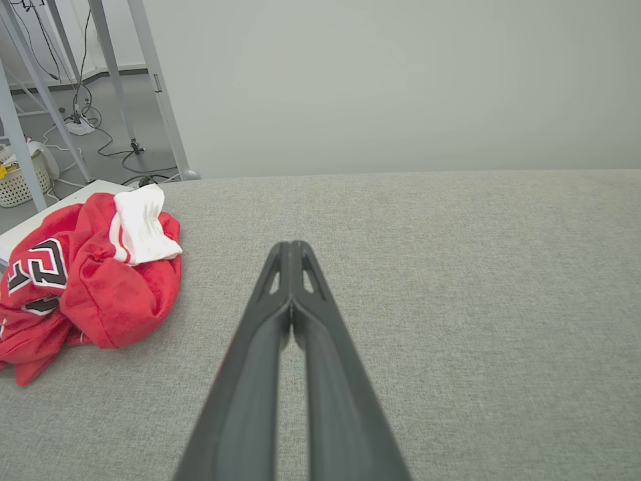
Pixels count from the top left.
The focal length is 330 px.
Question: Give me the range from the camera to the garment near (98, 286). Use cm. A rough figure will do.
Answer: 18 cm

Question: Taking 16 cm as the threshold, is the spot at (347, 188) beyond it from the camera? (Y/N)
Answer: Y

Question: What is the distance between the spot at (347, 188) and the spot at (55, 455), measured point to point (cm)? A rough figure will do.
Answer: 35 cm

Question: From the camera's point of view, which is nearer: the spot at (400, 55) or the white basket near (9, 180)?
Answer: the spot at (400, 55)

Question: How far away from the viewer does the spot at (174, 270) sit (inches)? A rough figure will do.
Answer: 10 in

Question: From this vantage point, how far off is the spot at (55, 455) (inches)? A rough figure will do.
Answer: 7 in

